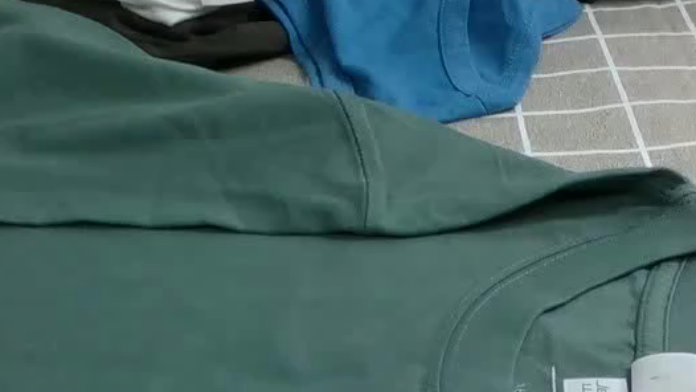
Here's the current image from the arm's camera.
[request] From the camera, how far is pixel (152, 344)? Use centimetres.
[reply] 40.9 centimetres
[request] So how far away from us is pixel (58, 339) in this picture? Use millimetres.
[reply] 416 millimetres
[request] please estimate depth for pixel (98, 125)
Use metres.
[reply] 0.507 metres
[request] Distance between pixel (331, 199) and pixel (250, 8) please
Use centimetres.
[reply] 17.6 centimetres
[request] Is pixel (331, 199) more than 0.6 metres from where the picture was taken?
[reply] No
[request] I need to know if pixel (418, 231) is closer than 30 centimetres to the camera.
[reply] No
